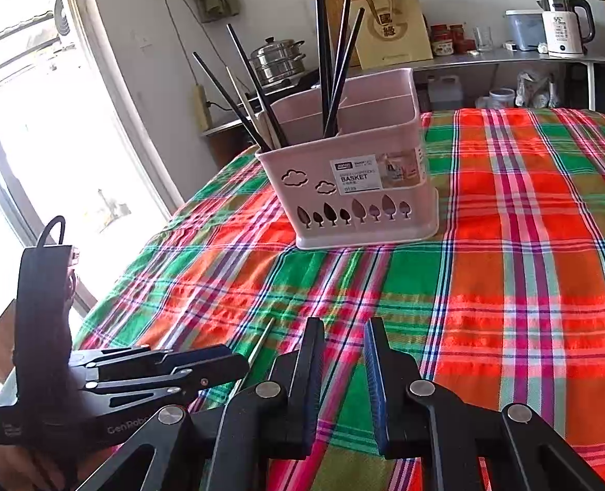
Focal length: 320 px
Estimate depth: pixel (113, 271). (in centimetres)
237.7
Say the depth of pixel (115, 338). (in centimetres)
32.8
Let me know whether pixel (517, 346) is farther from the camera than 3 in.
yes
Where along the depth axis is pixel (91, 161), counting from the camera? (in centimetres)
248.8
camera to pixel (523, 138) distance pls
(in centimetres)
34.9
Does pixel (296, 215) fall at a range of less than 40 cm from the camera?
yes
